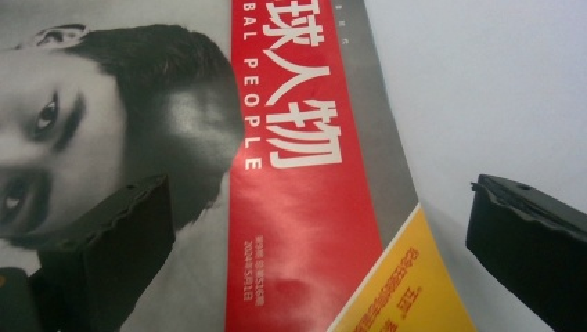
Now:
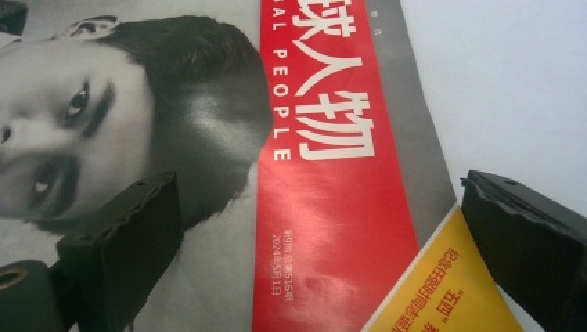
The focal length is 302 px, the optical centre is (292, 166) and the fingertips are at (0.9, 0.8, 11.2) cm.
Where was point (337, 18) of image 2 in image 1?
[305, 28]
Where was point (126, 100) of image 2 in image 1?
[98, 112]
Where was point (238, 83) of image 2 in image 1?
[210, 93]
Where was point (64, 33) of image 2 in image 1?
[30, 42]
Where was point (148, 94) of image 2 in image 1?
[120, 106]
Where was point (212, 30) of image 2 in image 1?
[183, 39]
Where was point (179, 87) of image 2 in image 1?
[151, 98]
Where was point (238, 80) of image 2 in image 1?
[210, 90]
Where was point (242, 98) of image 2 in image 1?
[214, 108]
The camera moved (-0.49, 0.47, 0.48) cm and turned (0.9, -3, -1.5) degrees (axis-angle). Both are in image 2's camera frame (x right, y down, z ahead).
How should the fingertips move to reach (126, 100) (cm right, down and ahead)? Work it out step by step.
In image 1: (98, 112)
Lens distortion: small
Without the rotation = (98, 112) rotated by (-0.9, 3, 1.5) degrees = (121, 114)
Shift in y = 114 − 100 = 14 px
Pixels from centre = 114 − 166 = -52 px
Depth = (focal length × move down − pixels from centre × move ahead) ÷ shift = (302 × 0.47 − (-52) × 0.48) ÷ 14 = (141.94 − (-24.96)) ÷ 14 = 166.9 ÷ 14 = 11.9 cm
Right of the camera = (x − centre x) × depth ÷ focal length = (126 − 292) × 11.9 ÷ 302 = -6.5 cm
Down from the camera = (y − centre y) × depth ÷ focal length = (100 − 166) × 11.9 ÷ 302 = -2.6 cm
Offset = (right, down, depth) − fingertips = (-6.5, -2.6, 11.9) − (0.9, 0.8, 11.2) = (-7.4, -3.4, 0.7) cm
Between the fingers? no
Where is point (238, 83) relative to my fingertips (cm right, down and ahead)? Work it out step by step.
In image 1: (210, 93)
Lens distortion: small
Without the rotation = (210, 93) rotated by (-0.9, 3, 1.5) degrees = (229, 97)
Shift in y = 97 − 83 = 14 px
Pixels from centre = 97 − 166 = -69 px
Depth = (focal length × move down − pixels from centre × move ahead) ÷ shift = (302 × 0.47 − (-69) × 0.48) ÷ 14 = (141.94 − (-33.12)) ÷ 14 = 175.06 ÷ 14 = 12.5 cm
Right of the camera = (x − centre x) × depth ÷ focal length = (238 − 292) × 12.5 ÷ 302 = -2.2 cm
Down from the camera = (y − centre y) × depth ÷ focal length = (83 − 166) × 12.5 ÷ 302 = -3.4 cm
Offset = (right, down, depth) − fingertips = (-2.2, -3.4, 12.5) − (0.9, 0.8, 11.2) = (-3.1, -4.2, 1.3) cm
Between the fingers? no
